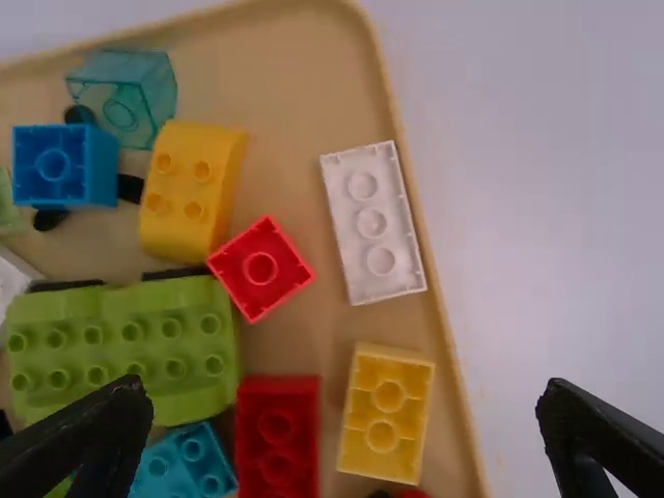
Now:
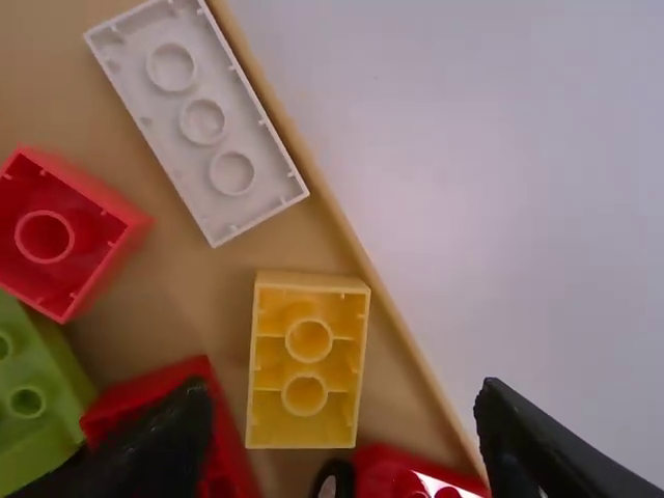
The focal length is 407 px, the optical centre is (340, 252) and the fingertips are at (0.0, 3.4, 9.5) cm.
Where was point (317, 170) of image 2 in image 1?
[437, 275]
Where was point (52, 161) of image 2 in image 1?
[280, 226]
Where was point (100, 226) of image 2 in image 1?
[292, 272]
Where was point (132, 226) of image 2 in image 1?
[312, 277]
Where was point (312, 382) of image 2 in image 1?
[387, 428]
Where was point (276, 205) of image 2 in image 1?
[402, 290]
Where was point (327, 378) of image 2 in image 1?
[399, 426]
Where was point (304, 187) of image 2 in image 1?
[424, 283]
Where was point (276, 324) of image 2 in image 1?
[366, 381]
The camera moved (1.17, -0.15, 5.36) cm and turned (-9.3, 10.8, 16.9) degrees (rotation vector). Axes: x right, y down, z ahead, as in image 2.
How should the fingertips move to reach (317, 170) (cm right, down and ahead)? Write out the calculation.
In image 1: (437, 275)
Lens distortion: small
With the camera's turn undone = (437, 275) rotated by (9.3, -10.8, -16.9) degrees = (353, 192)
Shift in x = 353 - 317 = 36 px
Pixels from centre = 353 - 340 = 13 px
Depth = (focal length * move right - pixels from centre * move ahead) / shift = (407 * 1.17 - 13 * 5.36) / 36 = (476.19 - 69.68) / 36 = 406.51 / 36 = 11.3 cm
Right of the camera = (x - centre x) * depth / focal length = (317 - 340) * 11.3 / 407 = -0.6 cm
Down from the camera = (y - centre y) * depth / focal length = (170 - 252) * 11.3 / 407 = -2.3 cm
From the fingertips = (right, down, depth) - fingertips = (-0.6, -2.3, 11.3) - (0.0, 3.4, 9.5) = (-0.6, -5.7, 1.8) cm
Between the fingers? no
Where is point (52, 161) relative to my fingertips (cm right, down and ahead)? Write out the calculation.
In image 1: (280, 226)
Lens distortion: small
With the camera's turn undone = (280, 226) rotated by (9.3, -10.8, -16.9) degrees = (182, 188)
Shift in x = 182 - 52 = 130 px
Pixels from centre = 182 - 340 = -158 px
Depth = (focal length * move right - pixels from centre * move ahead) / shift = (407 * 1.17 - (-158) * 5.36) / 130 = (476.19 - (-846.88)) / 130 = 1323.07 / 130 = 10.2 cm
Right of the camera = (x - centre x) * depth / focal length = (52 - 340) * 10.2 / 407 = -7.2 cm
Down from the camera = (y - centre y) * depth / focal length = (161 - 252) * 10.2 / 407 = -2.3 cm
From the fingertips = (right, down, depth) - fingertips = (-7.2, -2.3, 10.2) - (0.0, 3.4, 9.5) = (-7.2, -5.7, 0.7) cm
Between the fingers? no
